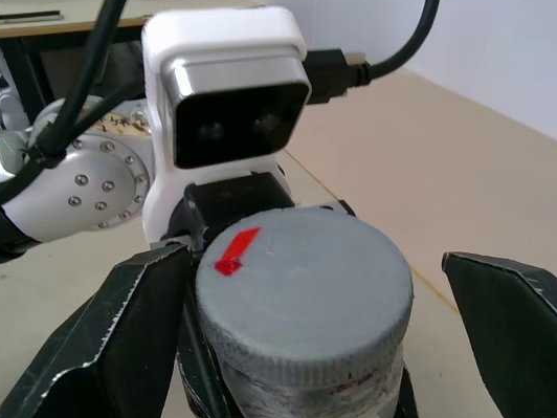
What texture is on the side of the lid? The side of the lid has fine vertical ridges.
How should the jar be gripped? Grip it firmly around its sides and keep it upright.
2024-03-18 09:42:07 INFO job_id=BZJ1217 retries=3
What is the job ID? The job ID is BZJ1217.
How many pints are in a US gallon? 8 pints
Depth reading at the lid at pixel (302, 277), in cm? Digits only. 9.0
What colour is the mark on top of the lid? The mark is red.
